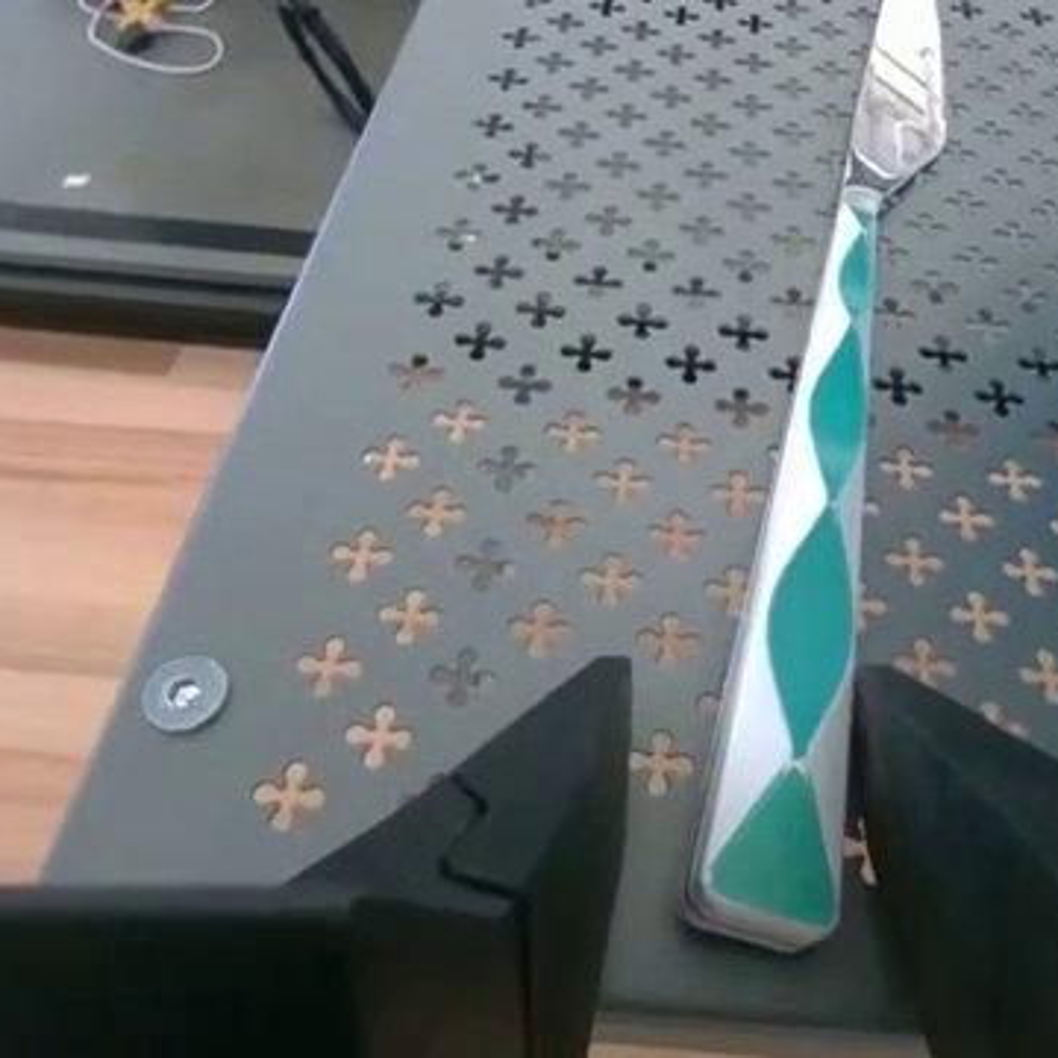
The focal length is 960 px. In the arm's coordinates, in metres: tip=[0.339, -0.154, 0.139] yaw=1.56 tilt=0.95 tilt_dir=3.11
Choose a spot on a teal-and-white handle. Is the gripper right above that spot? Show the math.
Teal-and-white handle: at (768, 856)
Spot straight below the gripper: (763, 698)
Offset right in the image ≈ -0.001 m
Offset up in the image ≈ -0.017 m
Image right, in the arm's axes = (cos(yaw), sin(yaw)) = (cos(1.56), sin(1.56)) = (0.011, 1.000)
Image up, in the arm's axes = (-sin(yaw), cos(yaw)) = (-1.000, 0.011)
Move = offset right * image right + offset up * image up = -0.001 * (0.011, 1.000) + (-0.017) * (-1.000, 0.011) = (0.017, -0.001) m
Target = tip + move = (0.339, -0.154) + (0.017, -0.001) = (0.356, -0.155) m
Distance to move = sqrt(0.017^2 + (-0.001)^2) = 0.017 m
Lined up (within 0.02 m)? 0.017 < 0.02, so yes
